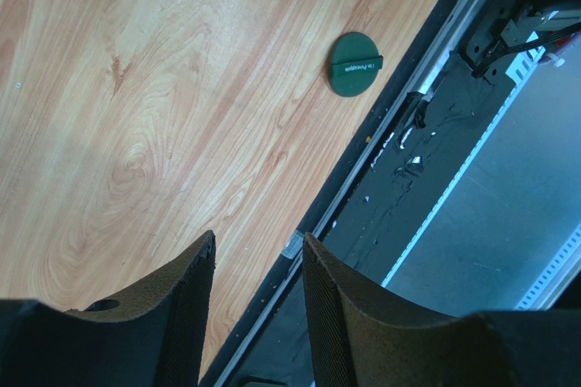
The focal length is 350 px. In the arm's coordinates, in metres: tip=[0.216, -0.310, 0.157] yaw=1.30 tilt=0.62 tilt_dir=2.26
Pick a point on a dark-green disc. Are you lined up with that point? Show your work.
Dark-green disc: at (356, 61)
Going straight down, the gripper lands at: (189, 155)
Gap right in the picture ~ 0.142 m
Gap up in the picture ~ 0.071 m
Picture right, in the arm's axes = (cos(yaw), sin(yaw)) = (cos(1.30), sin(1.30)) = (0.267, 0.964)
Picture up, in the arm's axes = (-sin(yaw), cos(yaw)) = (-0.964, 0.267)
Move = gap right * picture right + gap up * picture up = 0.142 * (0.267, 0.964) + 0.071 * (-0.964, 0.267) = (-0.031, 0.156) m
Goal = tip + move = (0.216, -0.310) + (-0.031, 0.156) = (0.185, -0.154) m
Length of the move = sqrt((-0.031)**2 + 0.156**2) = 0.159 m
Lined up (within 0.02 m)? 0.159 >= 0.02, so no
